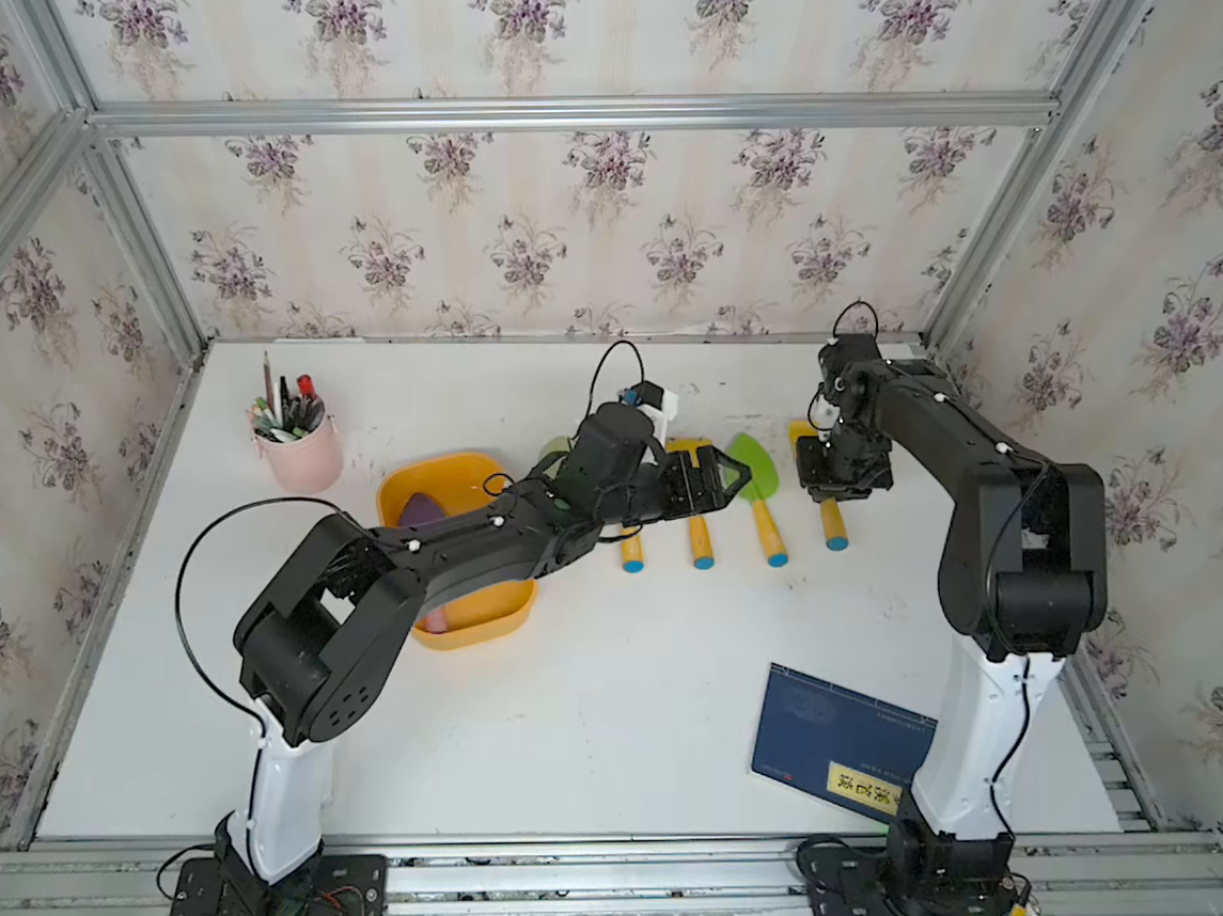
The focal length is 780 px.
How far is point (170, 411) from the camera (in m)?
1.20
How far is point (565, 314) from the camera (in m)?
1.24
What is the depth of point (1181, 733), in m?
0.83
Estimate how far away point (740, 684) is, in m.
0.88
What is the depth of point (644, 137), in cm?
102.6
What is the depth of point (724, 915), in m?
0.74
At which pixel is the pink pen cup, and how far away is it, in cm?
(293, 432), 95.8 cm
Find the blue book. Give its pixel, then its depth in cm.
(860, 751), 83.6 cm
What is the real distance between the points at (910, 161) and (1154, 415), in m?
0.43
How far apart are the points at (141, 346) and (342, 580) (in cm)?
75.6
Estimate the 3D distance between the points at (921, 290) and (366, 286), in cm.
86.4
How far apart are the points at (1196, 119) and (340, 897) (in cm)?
116.1
